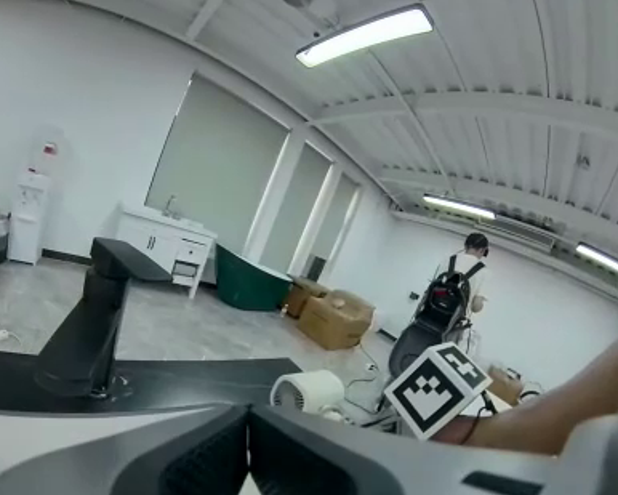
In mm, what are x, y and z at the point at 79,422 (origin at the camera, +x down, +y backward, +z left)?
(173, -131, 226)

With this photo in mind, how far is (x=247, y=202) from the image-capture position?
319.9cm

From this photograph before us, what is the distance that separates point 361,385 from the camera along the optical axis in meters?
2.183

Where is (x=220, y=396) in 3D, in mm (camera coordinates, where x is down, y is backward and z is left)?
(214, -287, 120)

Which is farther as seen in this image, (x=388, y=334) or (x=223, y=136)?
(x=388, y=334)

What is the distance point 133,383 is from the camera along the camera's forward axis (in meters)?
0.217

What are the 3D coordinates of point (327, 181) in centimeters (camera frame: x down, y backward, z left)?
(-107.1, -404.9, -31.5)

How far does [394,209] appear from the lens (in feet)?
17.238

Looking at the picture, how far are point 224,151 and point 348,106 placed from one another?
157.4 centimetres

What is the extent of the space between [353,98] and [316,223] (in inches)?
76.01

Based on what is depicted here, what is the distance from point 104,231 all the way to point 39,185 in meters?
0.839

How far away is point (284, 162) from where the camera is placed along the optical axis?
3.361 m

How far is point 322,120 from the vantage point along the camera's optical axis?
3.137 metres

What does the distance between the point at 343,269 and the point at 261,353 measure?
3096 mm

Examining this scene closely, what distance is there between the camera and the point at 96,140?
1.763 m

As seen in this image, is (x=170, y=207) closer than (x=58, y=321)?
No

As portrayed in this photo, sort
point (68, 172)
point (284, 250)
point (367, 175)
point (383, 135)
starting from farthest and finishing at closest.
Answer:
1. point (367, 175)
2. point (284, 250)
3. point (383, 135)
4. point (68, 172)

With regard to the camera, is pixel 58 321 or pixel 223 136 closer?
pixel 58 321

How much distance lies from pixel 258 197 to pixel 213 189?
668mm

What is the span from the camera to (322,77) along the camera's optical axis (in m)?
2.552

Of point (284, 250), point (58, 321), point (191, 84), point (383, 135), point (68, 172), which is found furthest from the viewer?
point (284, 250)

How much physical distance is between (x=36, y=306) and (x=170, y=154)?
6.724 ft

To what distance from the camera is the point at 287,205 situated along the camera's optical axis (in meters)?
3.651
